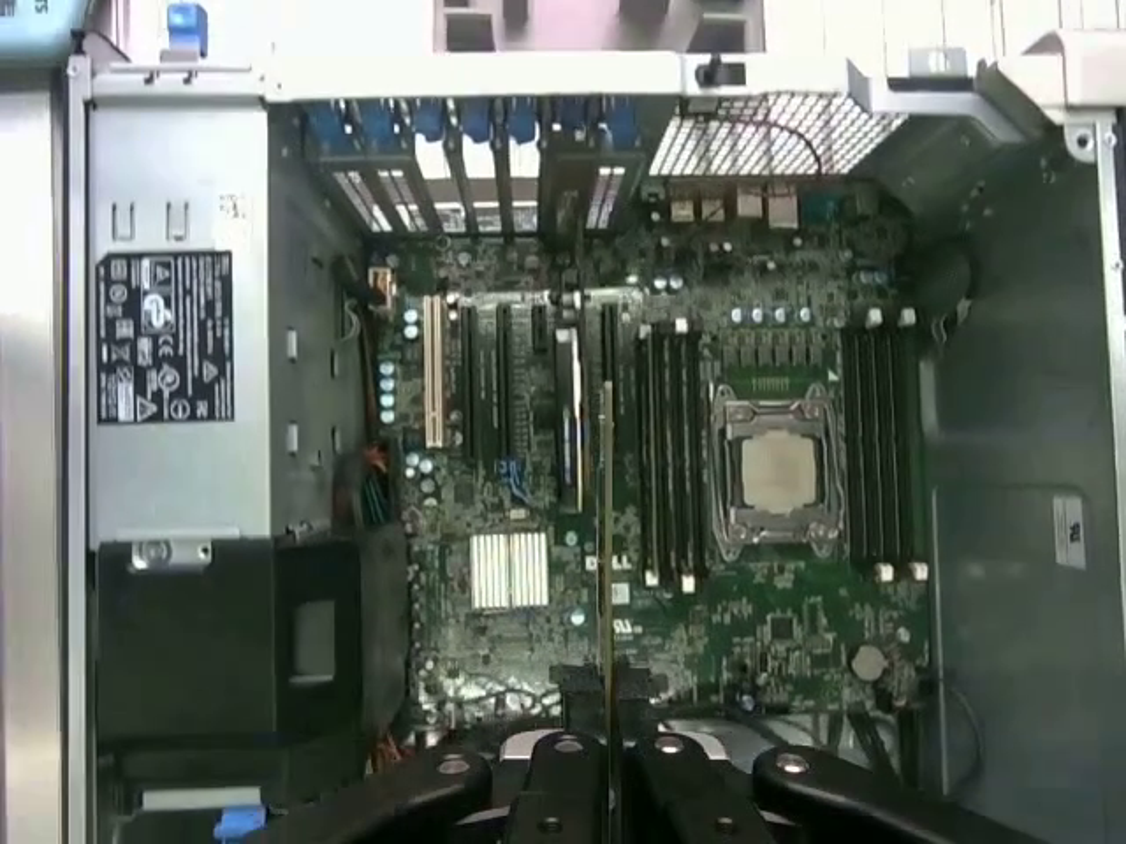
The true width of the motherboard is 31 cm.
The motherboard lies at roughly 40 cm from the camera.
